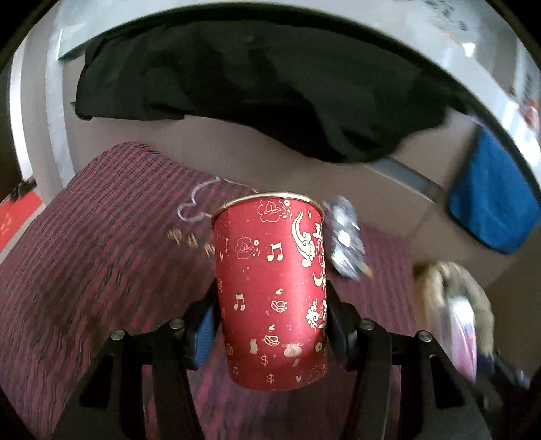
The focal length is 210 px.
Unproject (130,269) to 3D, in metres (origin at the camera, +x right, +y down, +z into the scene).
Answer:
(-0.154, 0.045, 0.188)

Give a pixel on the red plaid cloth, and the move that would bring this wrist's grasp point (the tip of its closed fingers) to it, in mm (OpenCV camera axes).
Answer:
(101, 254), offset (-203, -4, 57)

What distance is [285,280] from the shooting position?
8.0 cm

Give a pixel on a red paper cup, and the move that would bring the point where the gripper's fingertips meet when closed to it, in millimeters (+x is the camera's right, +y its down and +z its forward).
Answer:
[271, 288], offset (0, -12, -52)

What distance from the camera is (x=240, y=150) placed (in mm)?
288

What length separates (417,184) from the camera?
25.0cm

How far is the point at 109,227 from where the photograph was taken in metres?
0.22

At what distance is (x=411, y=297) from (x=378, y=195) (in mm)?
162

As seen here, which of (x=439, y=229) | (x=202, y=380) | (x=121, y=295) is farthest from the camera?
(x=439, y=229)

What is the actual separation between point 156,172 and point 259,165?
7.17 inches

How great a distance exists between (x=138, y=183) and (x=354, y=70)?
337 millimetres

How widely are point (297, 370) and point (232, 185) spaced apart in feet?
0.97

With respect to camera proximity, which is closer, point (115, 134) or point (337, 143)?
point (337, 143)

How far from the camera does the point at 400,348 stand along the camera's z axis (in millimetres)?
63

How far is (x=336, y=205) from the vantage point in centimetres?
25.2

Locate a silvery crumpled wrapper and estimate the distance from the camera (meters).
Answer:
(345, 237), 0.241 meters

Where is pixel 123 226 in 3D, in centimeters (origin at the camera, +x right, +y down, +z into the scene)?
(-19.4, -0.2, 22.3)

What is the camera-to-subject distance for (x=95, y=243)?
0.19 metres

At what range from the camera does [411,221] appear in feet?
0.94

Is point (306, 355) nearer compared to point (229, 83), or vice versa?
point (306, 355)
